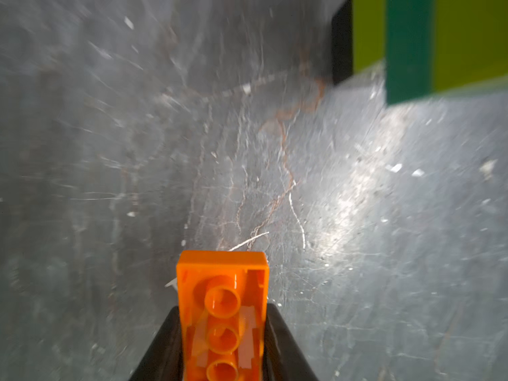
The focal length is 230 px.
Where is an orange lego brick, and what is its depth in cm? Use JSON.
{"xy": [222, 280], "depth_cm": 7.7}
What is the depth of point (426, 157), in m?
0.125
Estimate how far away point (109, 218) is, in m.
0.133
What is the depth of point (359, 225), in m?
0.131
